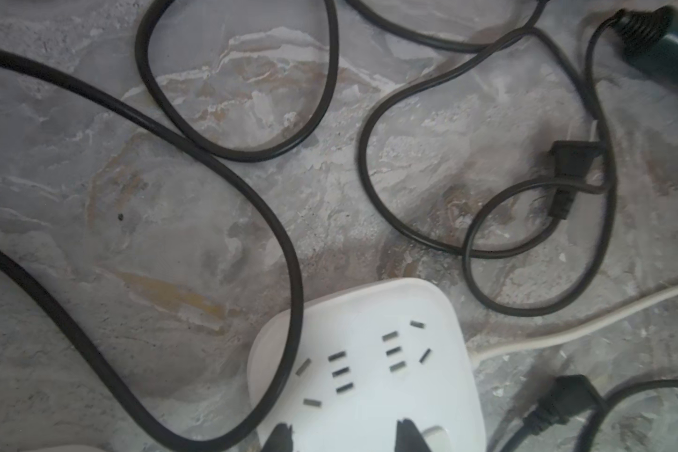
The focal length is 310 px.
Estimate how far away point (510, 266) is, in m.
0.195
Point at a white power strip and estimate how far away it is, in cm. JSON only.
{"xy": [382, 369], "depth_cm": 13.3}
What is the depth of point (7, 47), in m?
0.132
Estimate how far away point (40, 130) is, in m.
0.133
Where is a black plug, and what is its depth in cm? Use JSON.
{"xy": [572, 396], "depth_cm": 17.2}
